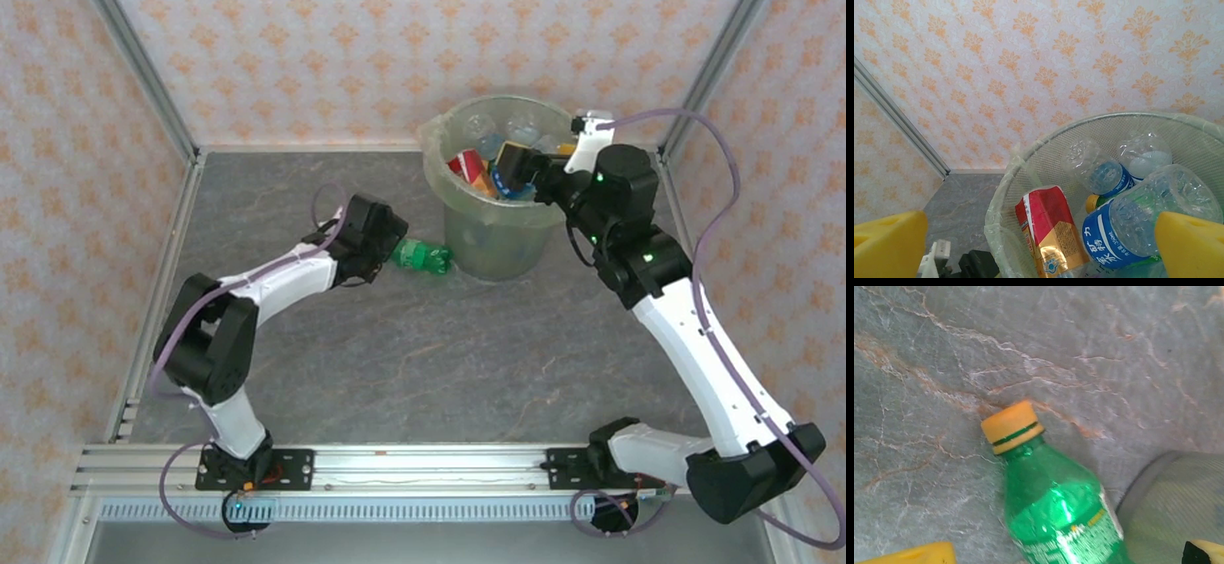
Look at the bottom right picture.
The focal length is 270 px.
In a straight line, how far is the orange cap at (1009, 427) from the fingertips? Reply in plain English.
The orange cap at (1009, 427) is 7.1 centimeters away.
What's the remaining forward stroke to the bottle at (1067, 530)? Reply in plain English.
3.9 centimeters in the pointing direction.
